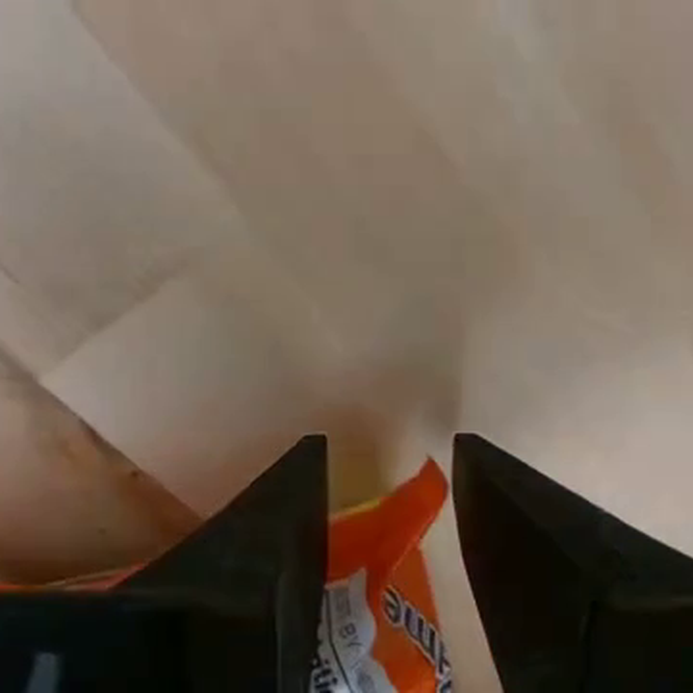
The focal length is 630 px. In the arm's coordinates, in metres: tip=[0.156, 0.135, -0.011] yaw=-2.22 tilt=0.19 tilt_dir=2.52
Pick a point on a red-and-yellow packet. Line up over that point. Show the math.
Red-and-yellow packet: pixel (378, 634)
Where the gripper would land: (400, 456)
Gap right in the picture ≈ -0.005 m
Gap up in the picture ≈ -0.010 m
Picture right, in the arm's axes = (cos(yaw), sin(yaw)) = (cos(-2.22), sin(-2.22)) = (-0.605, -0.797)
Picture up, in the arm's axes = (-sin(yaw), cos(yaw)) = (0.797, -0.605)
Move = gap right * picture right + gap up * picture up = -0.005 * (-0.605, -0.797) + (-0.010) * (0.797, -0.605) = (-0.005, 0.010) m
Goal = tip + move = (0.156, 0.135) + (-0.005, 0.010) = (0.151, 0.145) m
Length of the move = sqrt((-0.005)^2 + 0.010^2) = 0.011 m
Lined up to begin with (within 0.02 m)? 0.011 < 0.02, so yes
